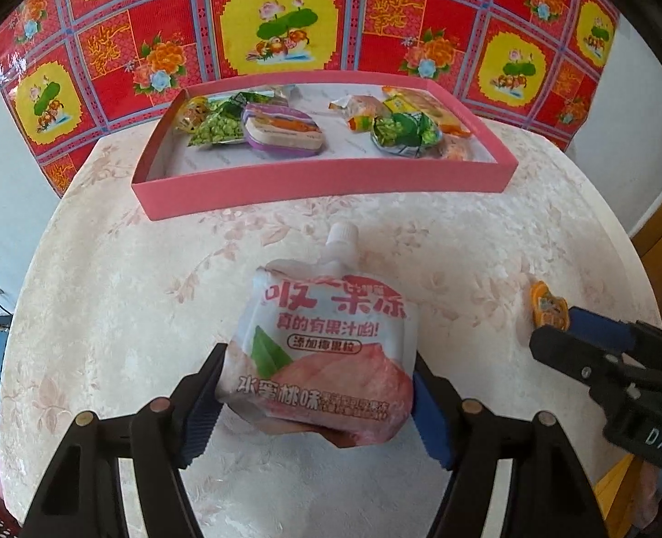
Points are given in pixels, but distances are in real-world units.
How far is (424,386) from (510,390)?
78 millimetres

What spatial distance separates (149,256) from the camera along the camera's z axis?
144 millimetres

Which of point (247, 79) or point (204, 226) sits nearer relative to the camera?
point (204, 226)

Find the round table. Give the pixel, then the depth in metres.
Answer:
(96, 329), 0.116 metres

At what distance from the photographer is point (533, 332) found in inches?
4.51

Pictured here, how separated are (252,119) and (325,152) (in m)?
0.063

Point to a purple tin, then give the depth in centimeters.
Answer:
(284, 134), 17.3 centimeters

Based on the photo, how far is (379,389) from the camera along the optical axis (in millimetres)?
88

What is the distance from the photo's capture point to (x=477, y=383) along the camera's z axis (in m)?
0.120

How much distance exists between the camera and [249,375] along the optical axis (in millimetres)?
85

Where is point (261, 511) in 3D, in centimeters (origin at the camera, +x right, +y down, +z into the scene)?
(-2.8, 10.3, 8.3)

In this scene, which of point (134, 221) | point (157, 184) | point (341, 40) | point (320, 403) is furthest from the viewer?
point (341, 40)

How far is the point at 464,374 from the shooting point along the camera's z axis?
122 mm

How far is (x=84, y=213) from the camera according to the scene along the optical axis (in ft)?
0.521

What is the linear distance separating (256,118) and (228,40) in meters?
0.136

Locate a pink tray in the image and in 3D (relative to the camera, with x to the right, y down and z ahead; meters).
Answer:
(325, 187), at (-0.003, -0.051, 0.170)

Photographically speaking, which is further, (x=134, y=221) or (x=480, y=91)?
(x=480, y=91)

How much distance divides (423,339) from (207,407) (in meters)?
0.102

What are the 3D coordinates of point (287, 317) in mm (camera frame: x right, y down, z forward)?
(-15, 17, 97)

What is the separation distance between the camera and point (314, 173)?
158 millimetres
